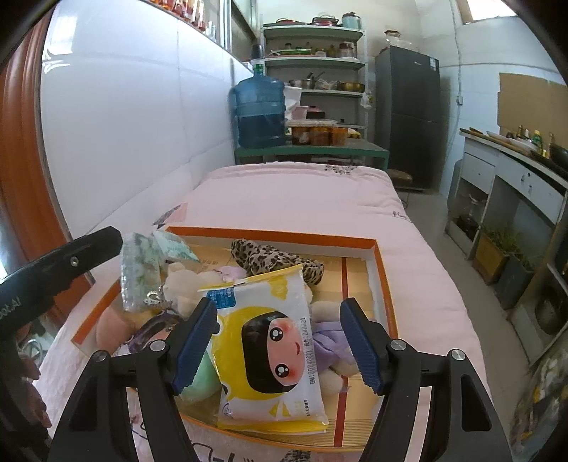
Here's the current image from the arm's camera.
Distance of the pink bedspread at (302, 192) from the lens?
473 millimetres

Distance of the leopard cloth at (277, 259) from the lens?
182 millimetres

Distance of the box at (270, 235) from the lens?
280 millimetres

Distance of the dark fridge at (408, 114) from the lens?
1529 millimetres

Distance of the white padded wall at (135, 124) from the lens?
331 millimetres

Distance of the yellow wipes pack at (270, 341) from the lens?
125 millimetres

